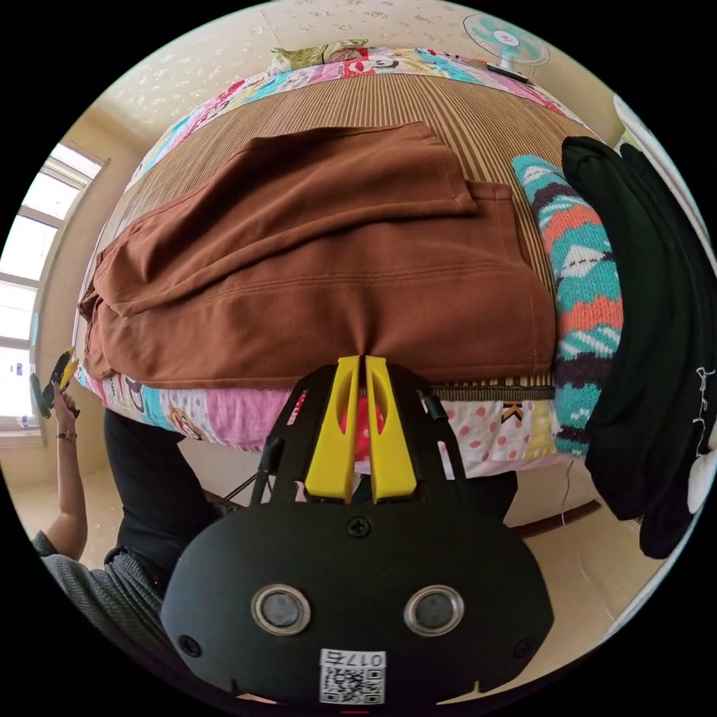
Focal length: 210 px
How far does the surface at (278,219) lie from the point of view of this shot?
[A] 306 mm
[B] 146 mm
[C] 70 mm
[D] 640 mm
B

